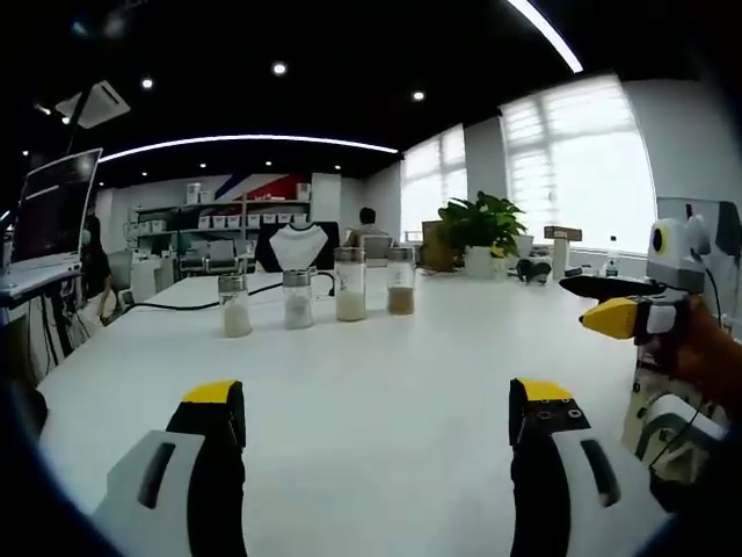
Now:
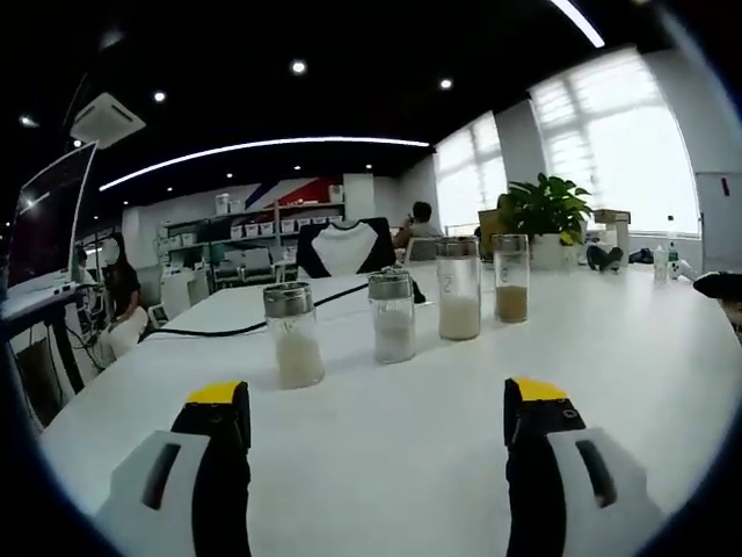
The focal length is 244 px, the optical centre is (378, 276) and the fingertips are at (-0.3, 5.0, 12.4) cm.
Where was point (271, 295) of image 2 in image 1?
[224, 279]
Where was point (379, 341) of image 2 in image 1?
[289, 316]
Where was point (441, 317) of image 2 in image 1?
[337, 305]
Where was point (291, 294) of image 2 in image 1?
[235, 278]
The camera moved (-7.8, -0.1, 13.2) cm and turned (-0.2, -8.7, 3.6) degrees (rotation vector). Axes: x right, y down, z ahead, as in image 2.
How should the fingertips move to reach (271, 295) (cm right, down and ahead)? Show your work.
Same point in image 1: (224, 279)
Lens distortion: too large to triangulate
Depth ≈ 18.5 cm
Right of the camera ≈ -8.7 cm
Down from the camera ≈ 1.5 cm
Offset = (right, down, depth) - fingertips = (-8.7, 1.5, 18.5) - (-0.3, 5.0, 12.4) = (-8.4, -3.5, 6.1) cm
Is that point where the fingertips would close? no
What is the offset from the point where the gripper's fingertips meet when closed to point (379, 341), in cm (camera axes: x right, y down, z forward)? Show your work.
Same point in image 1: (289, 316)
Lens distortion: too large to triangulate
Depth ≈ 23.4 cm
Right of the camera ≈ 0.1 cm
Down from the camera ≈ 6.4 cm
Offset = (right, down, depth) - fingertips = (0.1, 6.4, 23.4) - (-0.3, 5.0, 12.4) = (0.4, 1.4, 11.0) cm
Is that point where the fingertips would close? no
